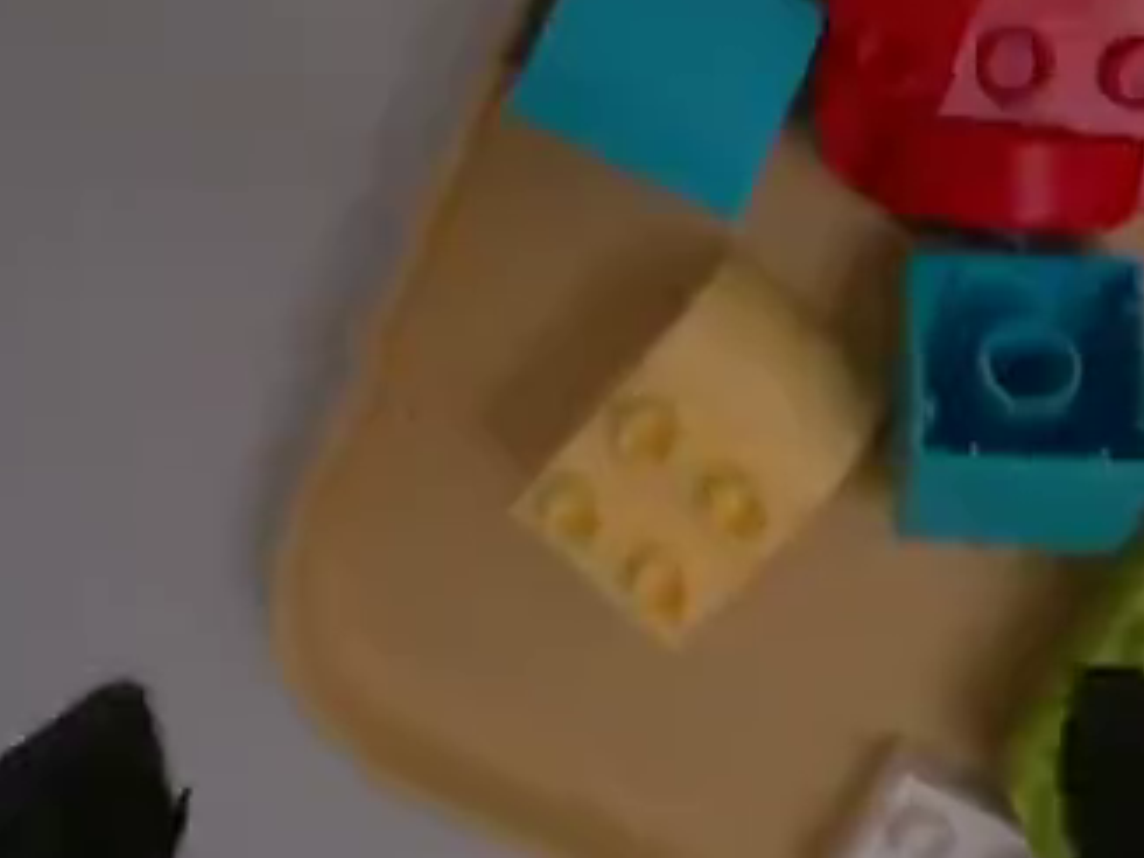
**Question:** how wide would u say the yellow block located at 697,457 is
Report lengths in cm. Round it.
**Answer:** about 3 centimetres

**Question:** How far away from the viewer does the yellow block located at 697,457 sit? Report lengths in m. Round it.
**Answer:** about 0.19 metres

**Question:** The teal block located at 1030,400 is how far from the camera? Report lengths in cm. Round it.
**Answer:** about 18 centimetres

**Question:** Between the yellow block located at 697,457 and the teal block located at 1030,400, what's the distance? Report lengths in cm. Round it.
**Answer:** about 5 centimetres

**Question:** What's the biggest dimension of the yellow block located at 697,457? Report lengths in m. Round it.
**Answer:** about 0.05 metres

